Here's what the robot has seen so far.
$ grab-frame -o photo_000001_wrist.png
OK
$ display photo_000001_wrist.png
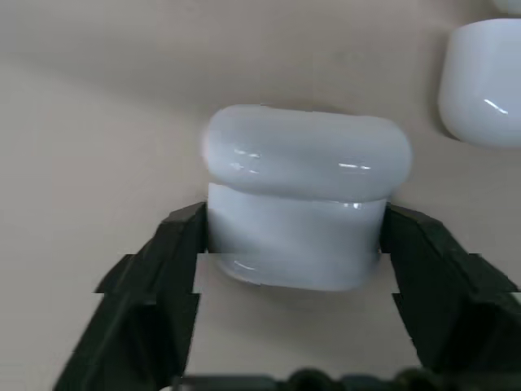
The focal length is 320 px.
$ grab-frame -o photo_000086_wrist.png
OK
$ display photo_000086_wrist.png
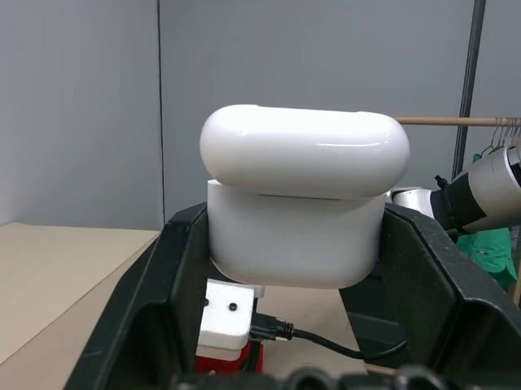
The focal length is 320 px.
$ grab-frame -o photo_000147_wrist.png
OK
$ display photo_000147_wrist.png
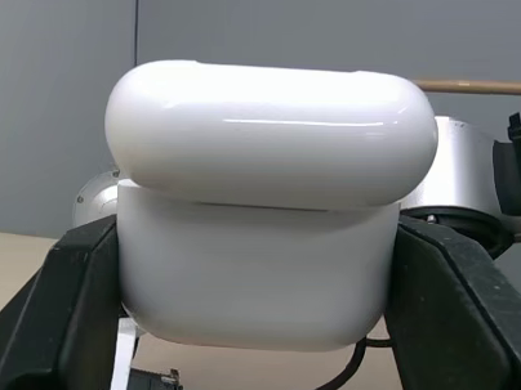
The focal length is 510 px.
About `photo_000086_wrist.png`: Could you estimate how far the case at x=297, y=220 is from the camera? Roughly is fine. approximately 9 centimeters
